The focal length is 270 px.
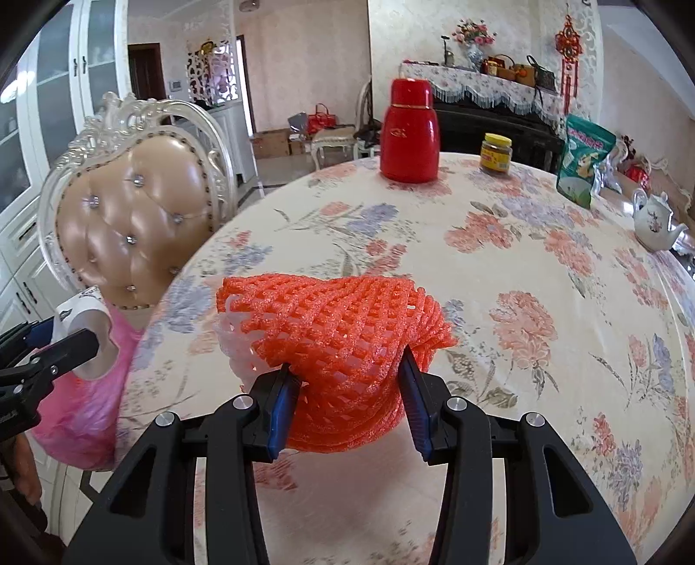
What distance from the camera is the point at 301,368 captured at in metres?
0.091

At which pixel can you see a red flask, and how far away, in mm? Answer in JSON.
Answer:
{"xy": [408, 131], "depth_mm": 479}

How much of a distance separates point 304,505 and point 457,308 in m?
0.247

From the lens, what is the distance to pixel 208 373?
0.233 m

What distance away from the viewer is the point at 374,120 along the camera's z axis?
2.155 meters

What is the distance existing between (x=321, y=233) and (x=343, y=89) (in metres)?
3.774

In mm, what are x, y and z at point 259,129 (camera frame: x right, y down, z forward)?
(-1407, -2460, 3497)

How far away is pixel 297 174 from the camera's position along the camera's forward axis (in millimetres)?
2975

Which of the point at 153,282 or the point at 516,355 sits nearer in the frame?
the point at 516,355

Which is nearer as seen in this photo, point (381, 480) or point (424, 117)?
point (381, 480)

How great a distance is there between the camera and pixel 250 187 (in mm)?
2878

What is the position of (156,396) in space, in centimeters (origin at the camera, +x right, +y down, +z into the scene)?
(-20.0, 11.3, 20.7)

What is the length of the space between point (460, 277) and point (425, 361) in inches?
9.22

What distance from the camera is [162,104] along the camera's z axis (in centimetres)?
37.1

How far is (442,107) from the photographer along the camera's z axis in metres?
1.768

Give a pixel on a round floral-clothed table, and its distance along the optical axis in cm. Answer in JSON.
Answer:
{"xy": [543, 270], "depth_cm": 32.4}

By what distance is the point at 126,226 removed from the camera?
41.8 centimetres

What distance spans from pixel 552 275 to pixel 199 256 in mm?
551
